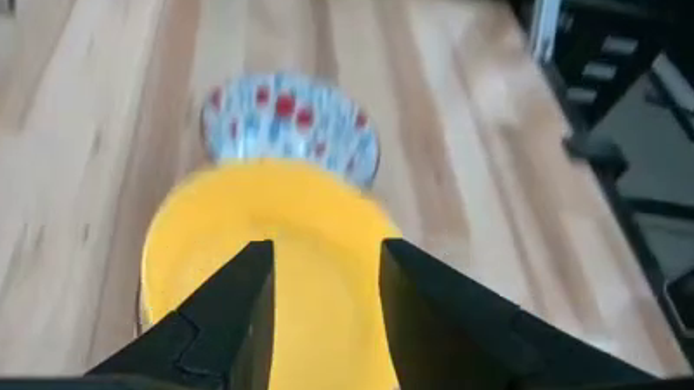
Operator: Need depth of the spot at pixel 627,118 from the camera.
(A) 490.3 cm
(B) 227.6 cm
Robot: B
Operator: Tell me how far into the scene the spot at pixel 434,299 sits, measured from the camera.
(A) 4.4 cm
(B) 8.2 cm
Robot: B
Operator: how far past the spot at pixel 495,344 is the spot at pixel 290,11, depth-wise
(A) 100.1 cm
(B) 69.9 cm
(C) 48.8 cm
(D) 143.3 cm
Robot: C
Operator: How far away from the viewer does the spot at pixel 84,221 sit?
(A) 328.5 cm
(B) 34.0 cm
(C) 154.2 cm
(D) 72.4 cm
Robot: B
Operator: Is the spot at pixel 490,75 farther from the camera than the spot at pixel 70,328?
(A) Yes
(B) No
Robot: A
